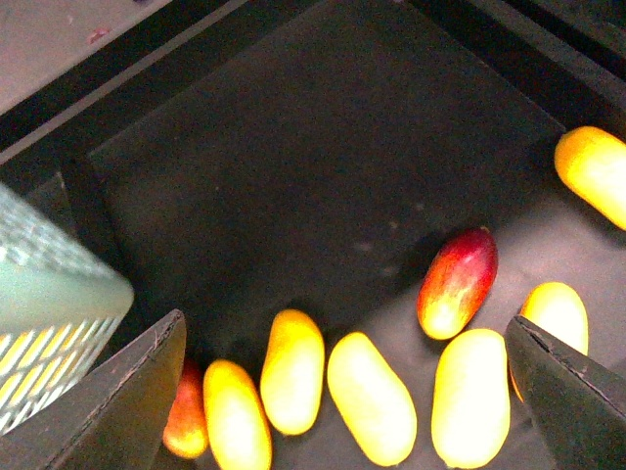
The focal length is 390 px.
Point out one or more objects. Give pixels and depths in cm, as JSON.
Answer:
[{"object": "mango", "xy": [458, 281], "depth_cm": 36.5}]

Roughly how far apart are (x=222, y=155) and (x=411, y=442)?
441 mm

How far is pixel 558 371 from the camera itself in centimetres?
8.1

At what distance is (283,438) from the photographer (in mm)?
399

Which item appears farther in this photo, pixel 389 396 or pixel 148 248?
pixel 148 248

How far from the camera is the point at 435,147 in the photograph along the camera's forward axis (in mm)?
497

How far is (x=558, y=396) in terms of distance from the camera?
0.268 feet

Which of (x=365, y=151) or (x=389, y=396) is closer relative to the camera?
(x=389, y=396)

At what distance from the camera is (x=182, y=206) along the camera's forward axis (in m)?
0.557

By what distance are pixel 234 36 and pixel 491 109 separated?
0.408 metres

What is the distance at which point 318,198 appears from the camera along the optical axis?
50.7 cm

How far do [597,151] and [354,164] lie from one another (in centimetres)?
26.2

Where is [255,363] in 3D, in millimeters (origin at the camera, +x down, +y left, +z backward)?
(140, 65, -439)

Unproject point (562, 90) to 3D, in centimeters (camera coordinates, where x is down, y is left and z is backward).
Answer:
(-16.8, -28.1, -43.4)

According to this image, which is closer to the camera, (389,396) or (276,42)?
(389,396)

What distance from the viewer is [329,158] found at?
527 mm

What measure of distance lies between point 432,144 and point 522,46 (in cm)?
14.8

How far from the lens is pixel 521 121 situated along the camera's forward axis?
480mm
